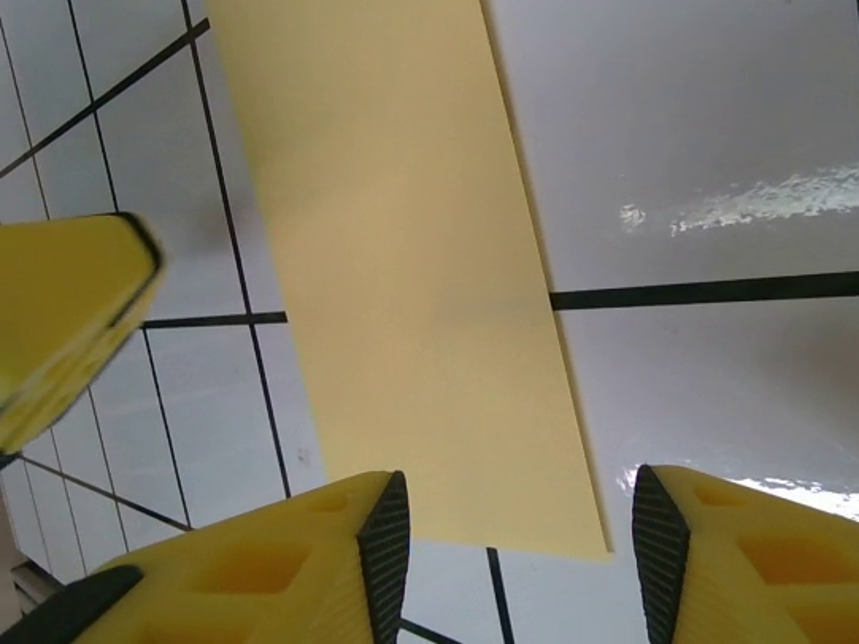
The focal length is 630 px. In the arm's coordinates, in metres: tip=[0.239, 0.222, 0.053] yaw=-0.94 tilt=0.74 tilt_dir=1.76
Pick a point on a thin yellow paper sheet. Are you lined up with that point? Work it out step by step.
Thin yellow paper sheet: pixel (343, 2)
Spot straight below the gripper: (657, 411)
Error right in the picture: about -0.087 m
Error up in the picture: about 0.092 m
Picture right, in the arm's axes = (cos(yaw), sin(yaw)) = (cos(-0.94), sin(-0.94)) = (0.590, -0.808)
Picture up, in the arm's axes = (-sin(yaw), cos(yaw)) = (0.808, 0.590)
Move = error right * picture right + error up * picture up = -0.087 * (0.590, -0.808) + 0.092 * (0.808, 0.590) = (0.023, 0.125) m
New position = tip + move = (0.239, 0.222) + (0.023, 0.125) = (0.262, 0.347) m
Length of the move = sqrt(0.023^2 + 0.125^2) = 0.127 m
Lined up (within 0.02 m)? 0.127 >= 0.02, so no
